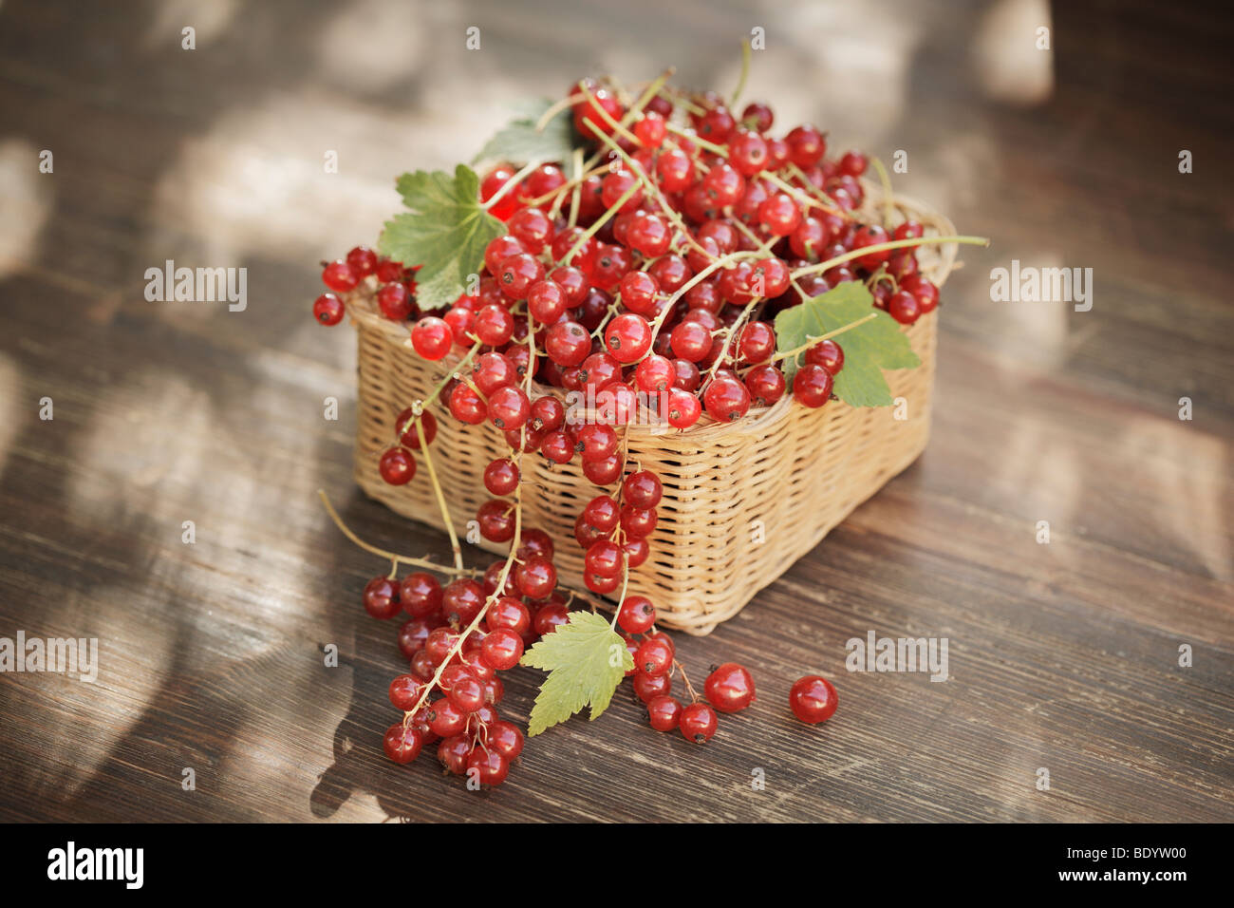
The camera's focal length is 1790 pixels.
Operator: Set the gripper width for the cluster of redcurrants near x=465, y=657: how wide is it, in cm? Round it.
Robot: Best guess: 3 centimeters.
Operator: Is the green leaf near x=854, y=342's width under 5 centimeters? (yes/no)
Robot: Yes.
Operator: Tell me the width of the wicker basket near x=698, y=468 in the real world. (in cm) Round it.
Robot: Looks like 12 centimeters.
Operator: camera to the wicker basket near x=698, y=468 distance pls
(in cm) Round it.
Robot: Depth: 37 centimeters.
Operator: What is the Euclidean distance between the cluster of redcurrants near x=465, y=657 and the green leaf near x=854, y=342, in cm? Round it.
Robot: I get 11 centimeters.
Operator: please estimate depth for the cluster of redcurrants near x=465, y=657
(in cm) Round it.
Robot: 36 centimeters, roughly.
